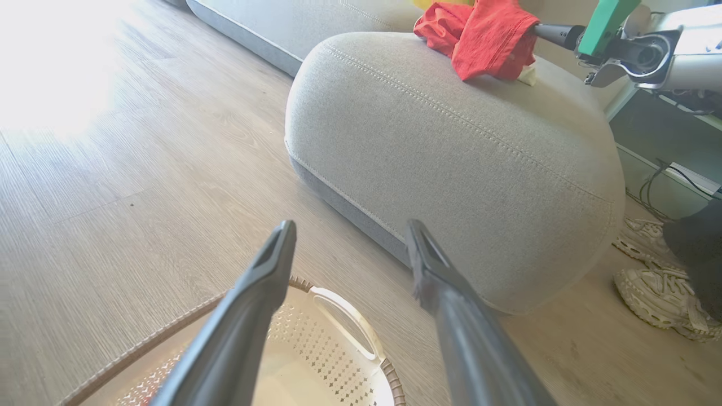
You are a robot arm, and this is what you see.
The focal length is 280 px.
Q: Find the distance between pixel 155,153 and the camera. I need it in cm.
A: 62.7 centimetres.
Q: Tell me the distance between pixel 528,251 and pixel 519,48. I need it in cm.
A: 29.1 centimetres.
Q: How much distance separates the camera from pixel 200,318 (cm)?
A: 27.8 centimetres.
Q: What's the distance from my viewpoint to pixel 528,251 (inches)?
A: 14.6 inches.
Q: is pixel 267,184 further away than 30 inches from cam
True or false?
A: False.
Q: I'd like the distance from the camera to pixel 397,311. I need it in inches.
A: 20.5 inches.
